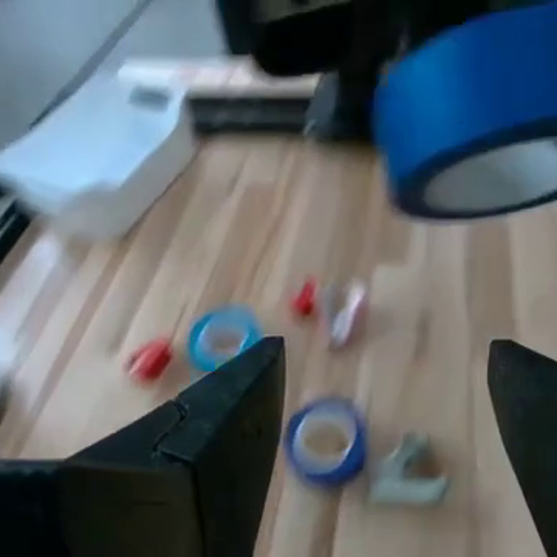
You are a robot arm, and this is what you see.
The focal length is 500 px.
Cutting a strip off one side of this photo to lose the light-blue tape roll near (223,336) but keep the blue roll near (512,102), which side should I cut, left or right?
a) left
b) right
a) left
When painting this scene from back to front, would the light-blue tape roll near (223,336) be painted after the blue roll near (512,102)?
a) no
b) yes
a) no
Which side of the blue roll near (512,102) is the inner side, facing the light-blue tape roll near (223,336), in the image, left or right?
a) right
b) left
b) left
